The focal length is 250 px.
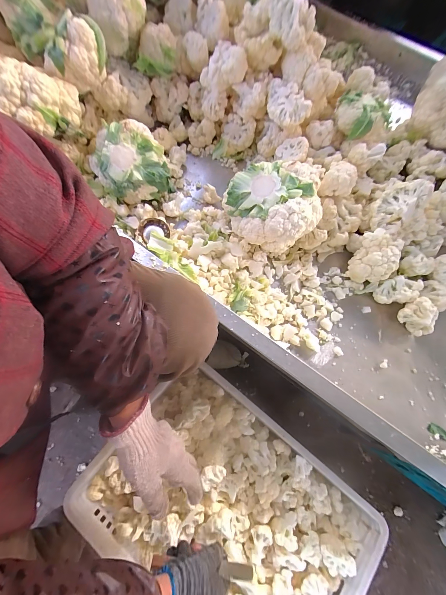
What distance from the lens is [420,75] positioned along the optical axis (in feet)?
2.764

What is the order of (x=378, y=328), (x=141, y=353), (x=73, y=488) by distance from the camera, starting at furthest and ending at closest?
(x=378, y=328) > (x=73, y=488) > (x=141, y=353)

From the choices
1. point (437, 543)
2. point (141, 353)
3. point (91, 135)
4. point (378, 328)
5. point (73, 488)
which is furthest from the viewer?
point (437, 543)

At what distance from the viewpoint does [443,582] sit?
65.2 centimetres

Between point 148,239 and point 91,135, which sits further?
point 91,135

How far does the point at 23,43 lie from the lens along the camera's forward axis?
53.4cm

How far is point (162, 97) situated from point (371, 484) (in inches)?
46.57

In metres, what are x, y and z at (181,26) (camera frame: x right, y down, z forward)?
(-0.099, -0.643, 0.600)

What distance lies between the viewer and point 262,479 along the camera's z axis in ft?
1.609

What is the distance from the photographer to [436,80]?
62.0 centimetres

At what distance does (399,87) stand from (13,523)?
141.1 cm

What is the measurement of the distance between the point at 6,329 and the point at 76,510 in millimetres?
472

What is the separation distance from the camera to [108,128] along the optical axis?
0.510 meters

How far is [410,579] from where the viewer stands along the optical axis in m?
0.649

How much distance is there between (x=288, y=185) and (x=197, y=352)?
1.145 ft

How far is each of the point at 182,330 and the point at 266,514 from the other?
41.3cm

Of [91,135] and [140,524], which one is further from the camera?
[91,135]

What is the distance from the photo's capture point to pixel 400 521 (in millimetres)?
688

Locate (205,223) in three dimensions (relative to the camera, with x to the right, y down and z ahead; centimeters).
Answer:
(-3.9, -16.9, 57.8)

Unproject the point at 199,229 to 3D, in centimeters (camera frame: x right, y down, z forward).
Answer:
(-5.1, -14.9, 55.1)

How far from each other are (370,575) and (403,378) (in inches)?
13.76

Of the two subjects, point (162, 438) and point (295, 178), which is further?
point (295, 178)

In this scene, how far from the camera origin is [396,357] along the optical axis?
528 mm
